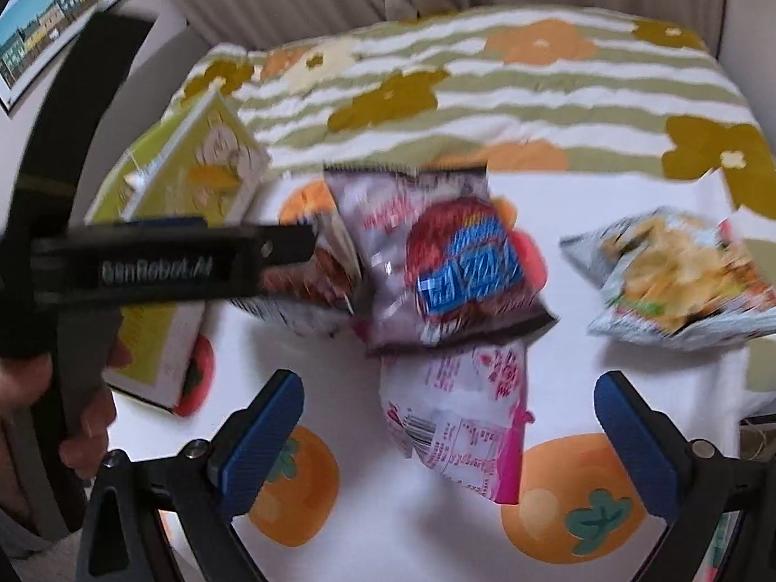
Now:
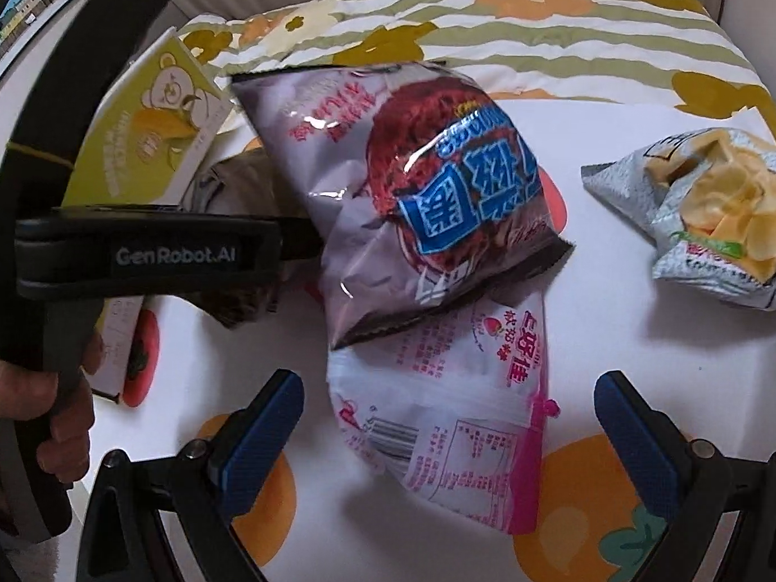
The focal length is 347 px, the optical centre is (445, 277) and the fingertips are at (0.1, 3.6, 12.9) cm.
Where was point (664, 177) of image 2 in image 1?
[614, 253]
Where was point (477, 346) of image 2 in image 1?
[475, 372]
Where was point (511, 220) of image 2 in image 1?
[494, 298]
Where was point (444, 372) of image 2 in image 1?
[453, 388]
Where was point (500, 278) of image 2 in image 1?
[489, 334]
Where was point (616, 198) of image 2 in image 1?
[582, 265]
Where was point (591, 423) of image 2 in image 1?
[559, 428]
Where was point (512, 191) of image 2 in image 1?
[493, 282]
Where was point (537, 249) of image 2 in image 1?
[522, 320]
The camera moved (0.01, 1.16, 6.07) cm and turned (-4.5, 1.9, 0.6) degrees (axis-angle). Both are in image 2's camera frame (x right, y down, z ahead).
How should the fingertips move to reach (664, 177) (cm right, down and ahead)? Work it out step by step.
Same point in image 1: (614, 253)
Lens distortion: too large to triangulate
Estimated depth ~ 11.1 cm
Right of the camera ~ 8.5 cm
Down from the camera ~ -3.9 cm
Offset = (right, down, depth) - fingertips = (8.5, -3.9, 11.1) - (0.1, 3.6, 12.9) = (8.4, -7.5, -1.8) cm
Would closing now pinch that exact spot? no
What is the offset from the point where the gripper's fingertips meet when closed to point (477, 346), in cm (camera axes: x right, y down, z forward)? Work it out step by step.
Same point in image 1: (475, 372)
Lens distortion: too large to triangulate
Estimated depth ~ 11.2 cm
Right of the camera = (x - centre x) * depth / focal length = (477 - 445) * 11.2 / 347 = 1.0 cm
Down from the camera = (y - centre y) * depth / focal length = (346 - 277) * 11.2 / 347 = 2.2 cm
Offset = (right, down, depth) - fingertips = (1.0, 2.2, 11.2) - (0.1, 3.6, 12.9) = (0.9, -1.4, -1.7) cm
Would closing now pinch that exact spot? maybe
